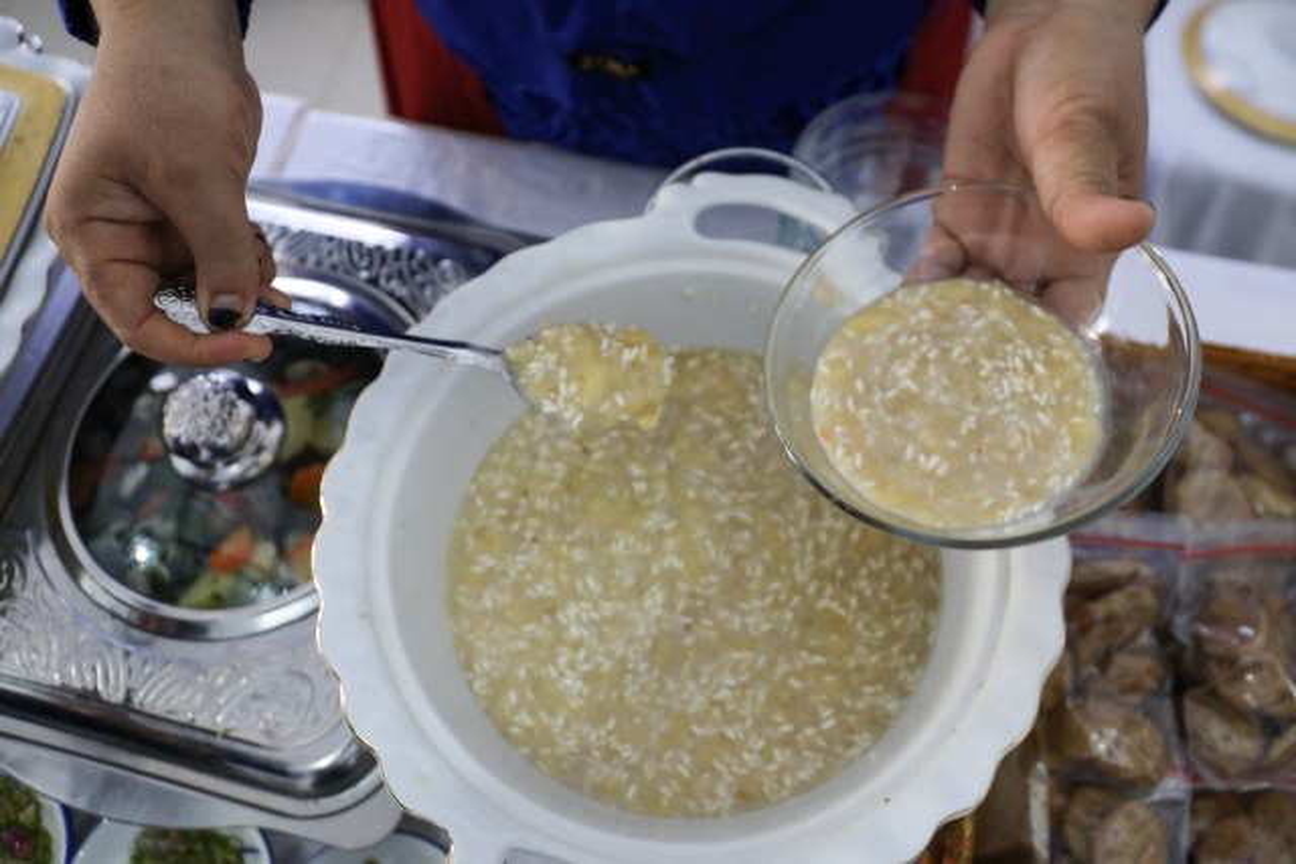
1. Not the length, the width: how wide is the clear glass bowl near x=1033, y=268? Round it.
Approx. 0.13 metres
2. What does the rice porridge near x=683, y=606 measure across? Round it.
Approx. 0.18 metres
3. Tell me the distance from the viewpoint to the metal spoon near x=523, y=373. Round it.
Approx. 0.62 metres
